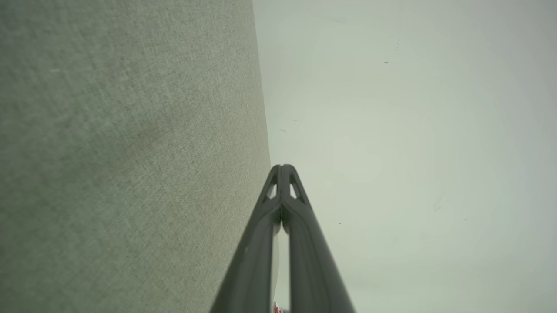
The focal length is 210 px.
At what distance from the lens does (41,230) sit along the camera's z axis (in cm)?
7.3

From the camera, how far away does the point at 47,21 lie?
0.232 ft
